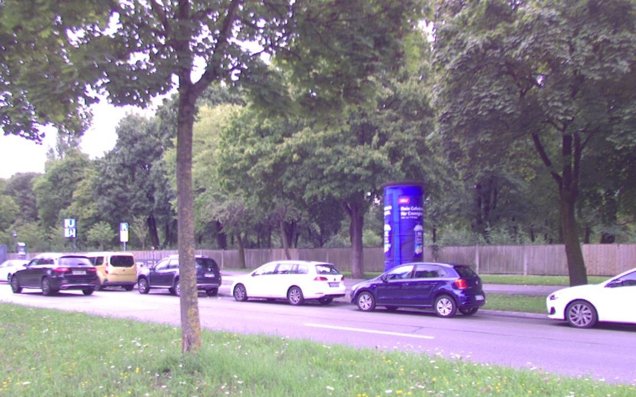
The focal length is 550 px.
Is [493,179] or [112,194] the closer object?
[493,179]

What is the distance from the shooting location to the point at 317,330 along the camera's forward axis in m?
11.0

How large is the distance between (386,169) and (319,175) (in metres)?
2.92

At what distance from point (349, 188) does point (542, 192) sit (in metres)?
28.7

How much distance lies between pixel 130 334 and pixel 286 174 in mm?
16161

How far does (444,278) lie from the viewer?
1429 centimetres

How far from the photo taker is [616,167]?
2052 cm

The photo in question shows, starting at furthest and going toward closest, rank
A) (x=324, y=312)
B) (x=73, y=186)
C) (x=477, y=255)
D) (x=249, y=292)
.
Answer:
(x=73, y=186) → (x=477, y=255) → (x=249, y=292) → (x=324, y=312)

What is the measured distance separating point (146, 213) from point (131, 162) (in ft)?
19.3

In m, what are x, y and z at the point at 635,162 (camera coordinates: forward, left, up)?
(20.40, -11.61, 1.27)

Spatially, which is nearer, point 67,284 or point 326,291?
point 326,291

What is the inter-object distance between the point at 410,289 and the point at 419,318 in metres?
0.83

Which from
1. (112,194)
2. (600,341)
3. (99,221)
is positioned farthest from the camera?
(99,221)

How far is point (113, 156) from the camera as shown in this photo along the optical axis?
212ft

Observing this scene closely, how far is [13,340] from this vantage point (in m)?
7.93

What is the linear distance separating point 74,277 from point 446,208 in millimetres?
26854

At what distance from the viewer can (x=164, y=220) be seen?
6368 centimetres

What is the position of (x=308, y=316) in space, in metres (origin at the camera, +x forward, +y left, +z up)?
(14.29, 0.25, -3.03)

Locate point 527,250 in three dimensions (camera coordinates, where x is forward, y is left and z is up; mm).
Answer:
(33754, -12849, -3145)

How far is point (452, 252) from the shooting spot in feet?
121

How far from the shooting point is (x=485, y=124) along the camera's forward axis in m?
13.9

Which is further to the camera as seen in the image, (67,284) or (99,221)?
(99,221)

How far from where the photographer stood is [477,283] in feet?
47.1
